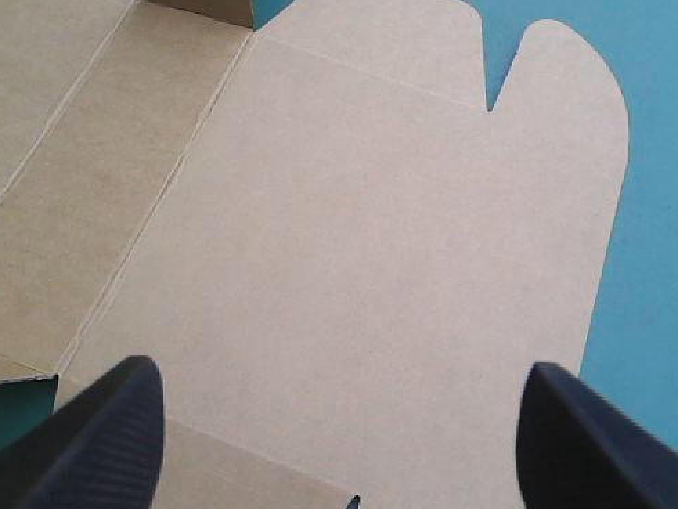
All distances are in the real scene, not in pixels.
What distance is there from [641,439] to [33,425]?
36.9cm

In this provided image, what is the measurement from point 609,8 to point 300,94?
10.05 inches

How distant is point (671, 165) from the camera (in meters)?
0.478

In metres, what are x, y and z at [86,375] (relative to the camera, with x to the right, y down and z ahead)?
(-0.147, 0.070, 0.401)

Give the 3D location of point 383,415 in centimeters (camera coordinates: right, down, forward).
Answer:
(2.6, 9.3, 40.1)

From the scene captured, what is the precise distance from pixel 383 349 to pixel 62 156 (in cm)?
24.9

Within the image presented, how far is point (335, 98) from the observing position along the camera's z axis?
0.489 meters

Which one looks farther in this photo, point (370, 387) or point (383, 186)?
point (383, 186)

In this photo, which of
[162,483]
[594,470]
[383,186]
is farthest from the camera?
[383,186]

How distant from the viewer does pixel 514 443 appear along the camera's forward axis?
0.398 metres

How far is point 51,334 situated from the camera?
16.13 inches

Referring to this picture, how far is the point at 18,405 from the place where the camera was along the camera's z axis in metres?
0.392

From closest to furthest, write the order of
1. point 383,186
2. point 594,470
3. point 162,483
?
point 594,470
point 162,483
point 383,186

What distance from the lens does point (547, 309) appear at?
432 millimetres

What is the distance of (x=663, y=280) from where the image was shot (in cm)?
44.3

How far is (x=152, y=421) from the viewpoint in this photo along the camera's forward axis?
0.115 meters

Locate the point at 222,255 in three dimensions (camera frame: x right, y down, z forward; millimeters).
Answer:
(-75, 0, 435)

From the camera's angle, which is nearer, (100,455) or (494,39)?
(100,455)

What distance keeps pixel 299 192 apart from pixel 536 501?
0.355 m

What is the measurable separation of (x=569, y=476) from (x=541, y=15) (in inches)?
19.48

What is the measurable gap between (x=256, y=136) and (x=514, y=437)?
0.255m

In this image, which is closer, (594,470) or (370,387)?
(594,470)

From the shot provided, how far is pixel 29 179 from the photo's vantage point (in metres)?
0.451
